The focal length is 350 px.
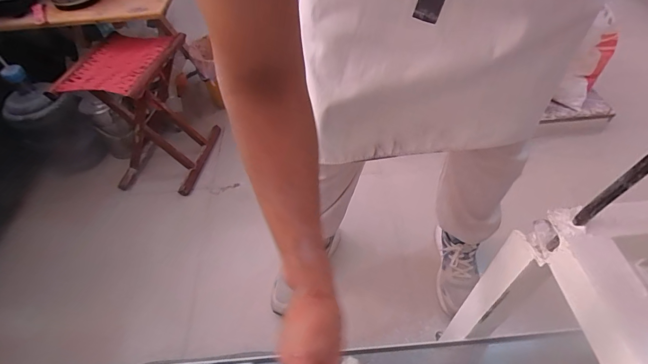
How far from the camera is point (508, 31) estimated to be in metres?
0.444

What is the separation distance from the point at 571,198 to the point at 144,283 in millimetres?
2111

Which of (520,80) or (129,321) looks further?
(129,321)

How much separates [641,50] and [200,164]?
2343 millimetres

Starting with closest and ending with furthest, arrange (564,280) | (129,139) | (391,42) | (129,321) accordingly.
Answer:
(564,280), (391,42), (129,321), (129,139)

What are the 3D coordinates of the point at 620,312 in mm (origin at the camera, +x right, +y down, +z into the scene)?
(217, 95, 254)

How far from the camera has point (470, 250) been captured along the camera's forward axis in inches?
36.69

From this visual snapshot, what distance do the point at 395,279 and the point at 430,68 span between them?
2.330 feet

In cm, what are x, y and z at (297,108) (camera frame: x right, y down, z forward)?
(-2.8, -8.0, 37.6)

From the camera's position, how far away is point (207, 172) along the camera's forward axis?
1.328m

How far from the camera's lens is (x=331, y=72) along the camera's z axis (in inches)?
20.79

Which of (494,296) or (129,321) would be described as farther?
(129,321)

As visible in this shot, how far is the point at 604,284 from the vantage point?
268 millimetres

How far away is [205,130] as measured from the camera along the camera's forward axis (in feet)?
4.804

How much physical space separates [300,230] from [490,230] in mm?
662

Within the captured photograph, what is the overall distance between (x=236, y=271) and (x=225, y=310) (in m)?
0.123

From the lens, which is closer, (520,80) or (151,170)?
(520,80)

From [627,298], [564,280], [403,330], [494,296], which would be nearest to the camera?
[627,298]

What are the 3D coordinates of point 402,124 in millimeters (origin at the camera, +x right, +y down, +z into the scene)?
(129, -95, 576)

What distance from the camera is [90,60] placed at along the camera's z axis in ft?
3.561

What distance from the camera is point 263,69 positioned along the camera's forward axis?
336 millimetres

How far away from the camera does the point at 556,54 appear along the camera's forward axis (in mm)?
495

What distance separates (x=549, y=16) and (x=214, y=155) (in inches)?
47.54
